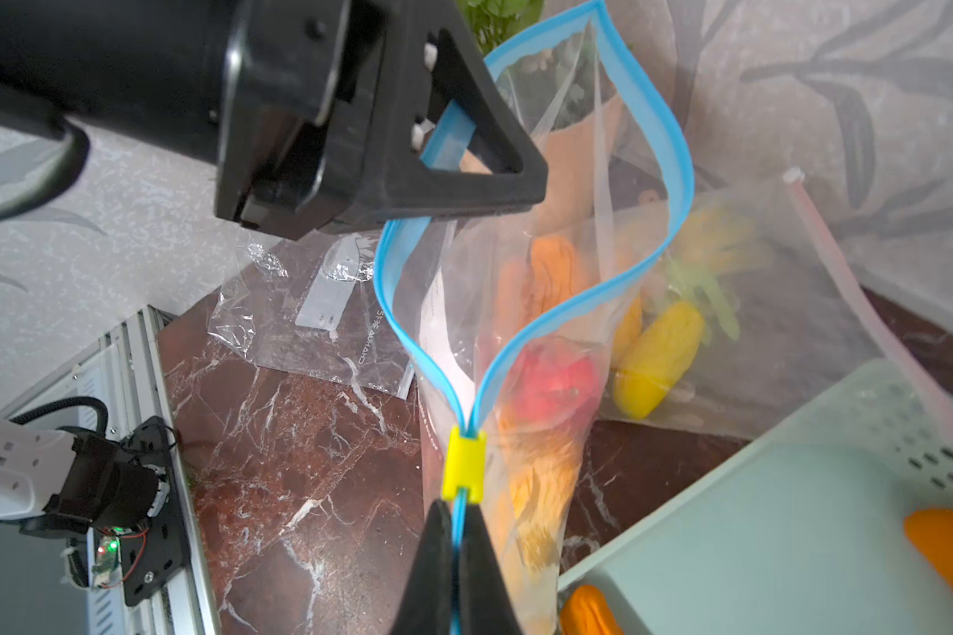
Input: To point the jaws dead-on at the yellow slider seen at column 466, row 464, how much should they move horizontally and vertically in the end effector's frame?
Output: Right: 0.3 cm / up: 1.8 cm.
